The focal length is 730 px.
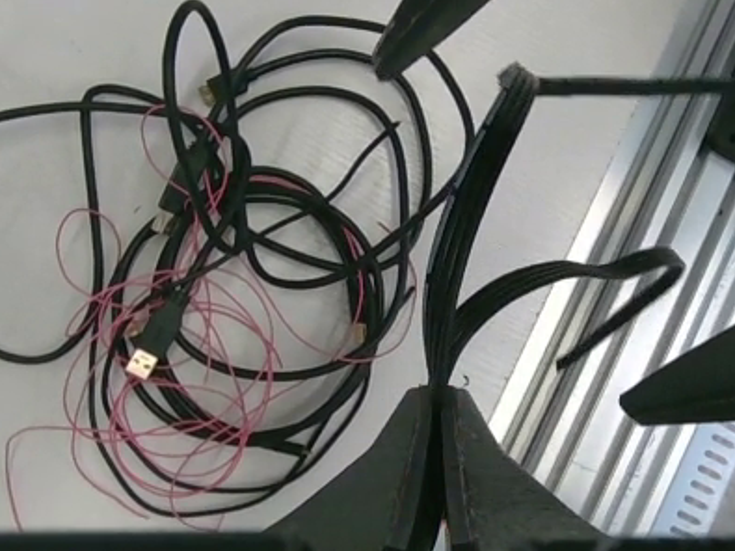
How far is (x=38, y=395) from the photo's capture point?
42.5 centimetres

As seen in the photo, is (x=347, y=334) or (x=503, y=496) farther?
(x=347, y=334)

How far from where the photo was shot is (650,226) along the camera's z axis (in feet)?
1.51

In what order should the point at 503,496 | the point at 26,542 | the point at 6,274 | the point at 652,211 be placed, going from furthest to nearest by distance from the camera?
the point at 652,211
the point at 6,274
the point at 503,496
the point at 26,542

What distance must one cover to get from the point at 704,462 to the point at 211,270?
0.34 meters

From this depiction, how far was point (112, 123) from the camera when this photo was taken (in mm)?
435

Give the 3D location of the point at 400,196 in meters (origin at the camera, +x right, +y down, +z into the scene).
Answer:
(0.018, -0.046, 0.442)

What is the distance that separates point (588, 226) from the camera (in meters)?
0.46

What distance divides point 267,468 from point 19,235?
19.2cm

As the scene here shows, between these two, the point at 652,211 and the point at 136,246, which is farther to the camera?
the point at 652,211

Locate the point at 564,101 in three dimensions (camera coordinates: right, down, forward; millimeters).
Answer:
(122, -109, 459)

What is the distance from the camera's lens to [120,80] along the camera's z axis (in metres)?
0.44

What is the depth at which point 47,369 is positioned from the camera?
0.43 metres

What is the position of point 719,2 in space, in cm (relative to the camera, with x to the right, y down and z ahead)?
(22.9, -17.9, 47.0)

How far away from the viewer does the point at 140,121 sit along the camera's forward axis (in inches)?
17.19

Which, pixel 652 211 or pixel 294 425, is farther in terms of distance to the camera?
pixel 652 211

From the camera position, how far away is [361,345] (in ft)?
1.42

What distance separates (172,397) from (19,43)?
216 mm

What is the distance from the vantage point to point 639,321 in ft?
1.50

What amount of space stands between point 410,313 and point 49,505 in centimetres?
23.3

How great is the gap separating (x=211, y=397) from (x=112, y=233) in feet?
0.36

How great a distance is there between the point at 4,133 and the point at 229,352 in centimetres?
17.4

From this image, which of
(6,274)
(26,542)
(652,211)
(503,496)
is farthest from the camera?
(652,211)
